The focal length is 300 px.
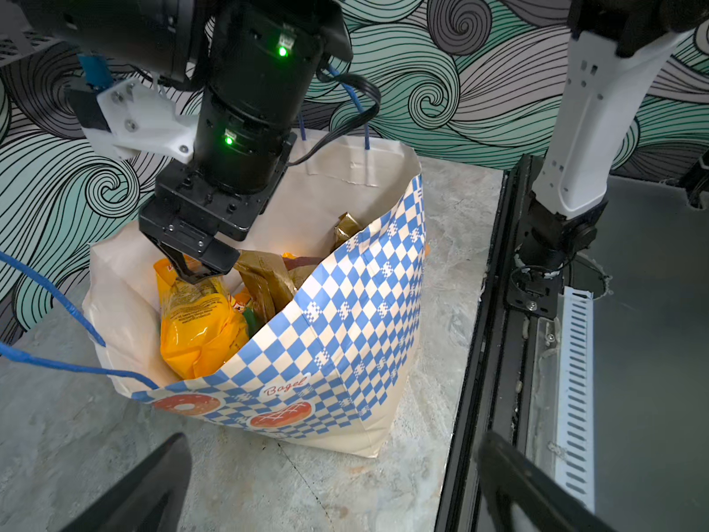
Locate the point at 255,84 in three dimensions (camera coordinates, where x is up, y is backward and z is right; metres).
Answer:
(0.088, -0.154, -0.052)

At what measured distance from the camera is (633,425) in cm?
38.8

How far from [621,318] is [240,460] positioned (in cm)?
57.5

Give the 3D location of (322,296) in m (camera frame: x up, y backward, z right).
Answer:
(-0.020, -0.209, -0.023)

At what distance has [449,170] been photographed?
28.08 inches

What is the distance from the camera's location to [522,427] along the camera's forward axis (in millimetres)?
387

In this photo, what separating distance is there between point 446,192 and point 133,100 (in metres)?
0.59

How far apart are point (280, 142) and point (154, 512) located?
17.8cm

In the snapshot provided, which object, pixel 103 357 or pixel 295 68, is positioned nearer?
pixel 295 68

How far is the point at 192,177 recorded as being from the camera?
196mm

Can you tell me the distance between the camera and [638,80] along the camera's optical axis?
0.894ft

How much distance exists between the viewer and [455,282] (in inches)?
20.59

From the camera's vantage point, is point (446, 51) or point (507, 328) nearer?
point (507, 328)

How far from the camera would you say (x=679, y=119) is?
23.10 inches

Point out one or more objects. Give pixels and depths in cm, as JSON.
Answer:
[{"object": "golden-brown packet", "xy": [269, 280], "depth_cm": 32.2}]

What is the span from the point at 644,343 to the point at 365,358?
1.466 feet

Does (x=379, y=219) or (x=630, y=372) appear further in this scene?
(x=630, y=372)

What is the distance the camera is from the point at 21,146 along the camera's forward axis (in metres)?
0.45
